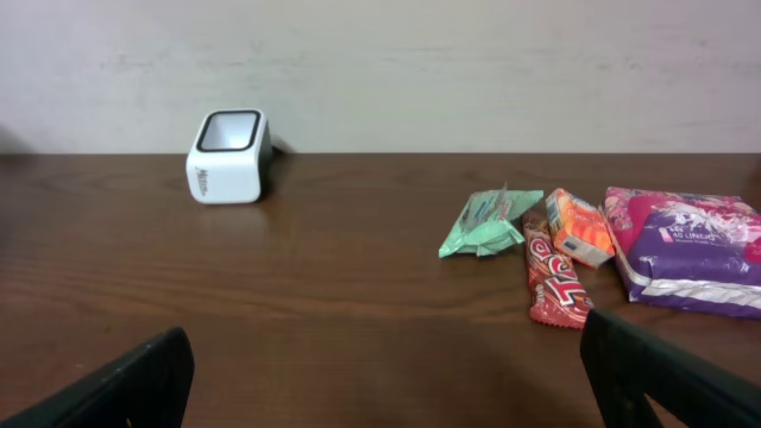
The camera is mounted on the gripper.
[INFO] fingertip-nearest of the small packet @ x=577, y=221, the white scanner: The small packet
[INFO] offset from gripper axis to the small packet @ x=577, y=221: Right by 18.9 cm / down by 8.8 cm
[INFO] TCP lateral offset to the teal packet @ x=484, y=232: Right by 10.1 cm
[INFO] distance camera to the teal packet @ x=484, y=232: 36.8 cm
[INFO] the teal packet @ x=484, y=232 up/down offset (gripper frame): Down by 9.9 cm
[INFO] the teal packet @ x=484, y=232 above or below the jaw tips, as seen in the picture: Above
